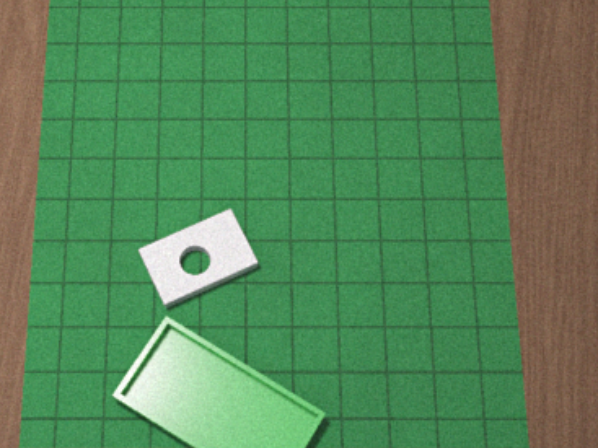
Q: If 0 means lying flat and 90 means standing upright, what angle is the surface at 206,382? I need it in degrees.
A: About 0 deg
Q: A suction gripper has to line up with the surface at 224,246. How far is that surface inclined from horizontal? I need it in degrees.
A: About 0 deg
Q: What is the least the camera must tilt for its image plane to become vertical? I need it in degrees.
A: About 68 deg
